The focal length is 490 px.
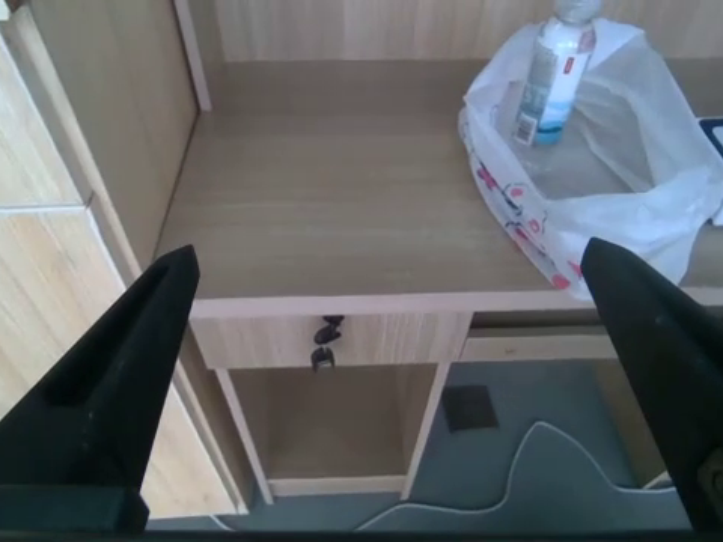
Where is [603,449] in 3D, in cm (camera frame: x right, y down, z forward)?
(52.6, 39.1, 110.1)

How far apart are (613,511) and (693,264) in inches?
29.17

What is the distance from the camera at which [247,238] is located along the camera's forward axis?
50.1cm

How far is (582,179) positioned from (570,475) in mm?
740

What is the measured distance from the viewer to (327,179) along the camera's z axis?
569mm

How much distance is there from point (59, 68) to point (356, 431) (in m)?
0.811

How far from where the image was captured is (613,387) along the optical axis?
113.5cm

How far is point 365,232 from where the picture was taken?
1.692 feet

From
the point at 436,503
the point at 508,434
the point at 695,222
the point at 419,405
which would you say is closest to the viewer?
the point at 695,222

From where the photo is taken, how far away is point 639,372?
0.353 feet

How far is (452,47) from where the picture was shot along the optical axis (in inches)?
29.77

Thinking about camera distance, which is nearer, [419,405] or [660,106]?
[660,106]

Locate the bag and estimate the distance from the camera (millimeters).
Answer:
(613,179), 581 millimeters

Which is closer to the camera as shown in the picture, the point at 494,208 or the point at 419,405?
the point at 494,208

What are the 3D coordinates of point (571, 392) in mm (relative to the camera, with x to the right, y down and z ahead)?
(490, 285, 1181)

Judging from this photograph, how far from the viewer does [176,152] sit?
0.563m

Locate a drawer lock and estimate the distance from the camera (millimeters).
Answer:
(324, 354), 515 millimeters

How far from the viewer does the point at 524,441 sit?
110.0cm

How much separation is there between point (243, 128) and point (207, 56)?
0.110 metres
